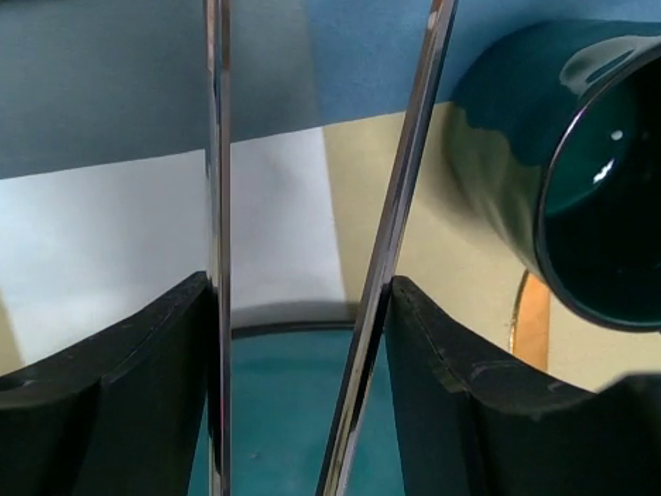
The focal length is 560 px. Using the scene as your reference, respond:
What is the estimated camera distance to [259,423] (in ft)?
0.804

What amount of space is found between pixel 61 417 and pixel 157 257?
0.536ft

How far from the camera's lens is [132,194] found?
209 mm

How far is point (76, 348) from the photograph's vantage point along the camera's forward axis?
94 millimetres

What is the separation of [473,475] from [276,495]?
226mm

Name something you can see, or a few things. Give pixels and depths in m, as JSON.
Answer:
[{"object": "dark cup", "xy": [648, 182], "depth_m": 0.210}]

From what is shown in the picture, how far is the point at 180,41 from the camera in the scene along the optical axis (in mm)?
189

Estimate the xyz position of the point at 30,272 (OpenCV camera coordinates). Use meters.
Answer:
(-0.118, 0.009, 0.216)

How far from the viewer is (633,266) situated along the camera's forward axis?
7.80 inches

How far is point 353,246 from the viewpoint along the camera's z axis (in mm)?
234

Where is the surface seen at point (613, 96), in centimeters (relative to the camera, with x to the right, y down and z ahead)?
(11.0, -5.9, 21.3)

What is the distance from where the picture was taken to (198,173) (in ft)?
0.687

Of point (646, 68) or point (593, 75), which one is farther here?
point (646, 68)

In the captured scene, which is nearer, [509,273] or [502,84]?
[502,84]

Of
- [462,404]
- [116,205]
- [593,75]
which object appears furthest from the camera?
[116,205]

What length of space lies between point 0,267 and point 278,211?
0.111 m

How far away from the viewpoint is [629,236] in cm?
20.8

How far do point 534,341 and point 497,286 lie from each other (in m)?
0.040
